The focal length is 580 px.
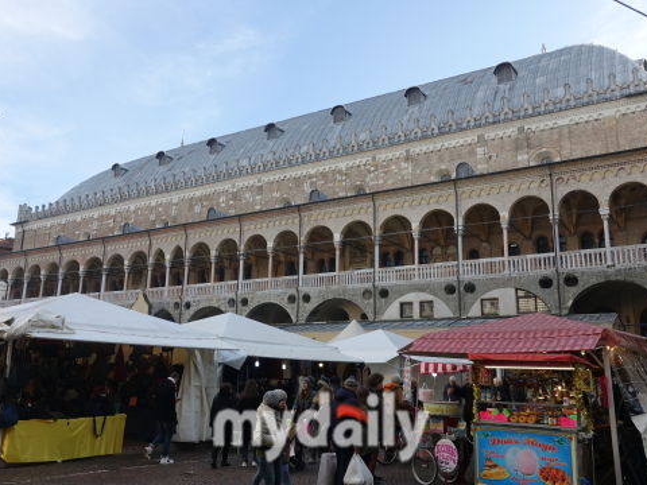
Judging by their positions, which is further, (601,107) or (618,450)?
(601,107)

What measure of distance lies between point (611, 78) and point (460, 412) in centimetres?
2083

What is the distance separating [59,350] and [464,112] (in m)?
22.5

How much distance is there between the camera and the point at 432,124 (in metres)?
28.9

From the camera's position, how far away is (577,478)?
22.9 ft

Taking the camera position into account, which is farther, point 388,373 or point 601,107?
point 601,107

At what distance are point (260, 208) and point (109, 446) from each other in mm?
23640

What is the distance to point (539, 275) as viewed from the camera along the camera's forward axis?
20.5 meters

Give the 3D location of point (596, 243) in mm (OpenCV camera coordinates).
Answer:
(11052, 26, 23426)

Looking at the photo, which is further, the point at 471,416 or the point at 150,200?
the point at 150,200

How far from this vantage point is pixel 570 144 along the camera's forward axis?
2513 cm

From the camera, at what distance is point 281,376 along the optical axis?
58.3 feet

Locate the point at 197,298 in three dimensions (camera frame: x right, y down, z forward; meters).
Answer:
(-6.32, 2.81, 28.94)

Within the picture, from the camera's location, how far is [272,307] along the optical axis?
29082mm

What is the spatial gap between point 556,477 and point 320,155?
2633 cm

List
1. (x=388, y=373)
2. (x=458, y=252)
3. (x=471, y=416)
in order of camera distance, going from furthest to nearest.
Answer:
(x=458, y=252), (x=388, y=373), (x=471, y=416)

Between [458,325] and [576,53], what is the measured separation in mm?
16977

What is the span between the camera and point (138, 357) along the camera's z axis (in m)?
12.9

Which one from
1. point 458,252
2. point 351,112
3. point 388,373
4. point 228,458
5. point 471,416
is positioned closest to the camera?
point 471,416

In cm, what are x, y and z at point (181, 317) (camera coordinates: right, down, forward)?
(-721, 379, 2925)

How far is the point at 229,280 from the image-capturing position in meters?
30.5

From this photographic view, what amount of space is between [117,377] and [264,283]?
49.0 ft

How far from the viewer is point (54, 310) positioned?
9628mm
